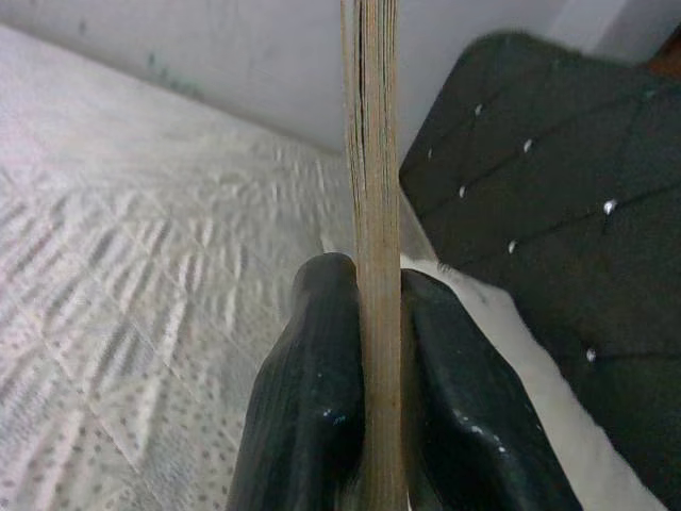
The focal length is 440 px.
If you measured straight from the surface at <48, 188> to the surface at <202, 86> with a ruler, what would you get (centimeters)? I get 69.3 centimeters.
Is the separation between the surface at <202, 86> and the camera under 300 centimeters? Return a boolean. True
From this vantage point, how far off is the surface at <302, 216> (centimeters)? Roughly 97.6 centimeters.
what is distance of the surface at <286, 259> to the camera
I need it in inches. Close to 32.5 inches.
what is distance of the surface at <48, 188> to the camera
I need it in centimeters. It's roughly 69.2 centimeters from the lens.
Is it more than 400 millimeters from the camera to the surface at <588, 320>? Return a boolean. True
